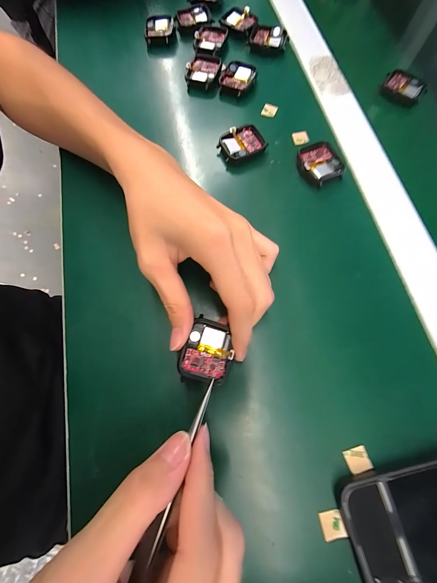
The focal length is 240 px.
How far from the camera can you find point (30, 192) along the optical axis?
1.162 m

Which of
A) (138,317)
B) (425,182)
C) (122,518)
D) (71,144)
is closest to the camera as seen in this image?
(122,518)

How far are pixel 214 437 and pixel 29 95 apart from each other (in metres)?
0.343

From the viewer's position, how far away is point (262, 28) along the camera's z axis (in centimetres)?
29.7

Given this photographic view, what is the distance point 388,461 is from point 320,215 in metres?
0.213

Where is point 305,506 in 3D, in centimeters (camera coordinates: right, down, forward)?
(6.2, 15.2, 16.8)

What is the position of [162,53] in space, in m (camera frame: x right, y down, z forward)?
(-0.074, -0.315, 0.314)

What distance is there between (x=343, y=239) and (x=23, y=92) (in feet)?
1.063

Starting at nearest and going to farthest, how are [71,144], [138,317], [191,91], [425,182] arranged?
1. [138,317]
2. [71,144]
3. [191,91]
4. [425,182]

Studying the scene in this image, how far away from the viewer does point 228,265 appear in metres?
0.147

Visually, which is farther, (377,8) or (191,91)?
(377,8)

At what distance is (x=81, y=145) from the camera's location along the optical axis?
0.220 metres

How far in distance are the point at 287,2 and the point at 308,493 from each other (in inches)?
24.05

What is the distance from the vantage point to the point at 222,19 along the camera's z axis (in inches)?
11.91

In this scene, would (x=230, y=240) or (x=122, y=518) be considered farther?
(x=230, y=240)

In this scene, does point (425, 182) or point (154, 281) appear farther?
point (425, 182)

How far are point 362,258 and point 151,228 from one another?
0.193m

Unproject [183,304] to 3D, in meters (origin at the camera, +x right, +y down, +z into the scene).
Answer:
(-0.025, 0.009, 0.168)

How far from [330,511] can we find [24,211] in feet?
4.937

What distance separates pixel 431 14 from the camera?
0.548 m

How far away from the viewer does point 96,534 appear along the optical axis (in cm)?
9.9

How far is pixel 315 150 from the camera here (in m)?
0.241

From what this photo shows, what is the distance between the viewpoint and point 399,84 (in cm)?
27.4
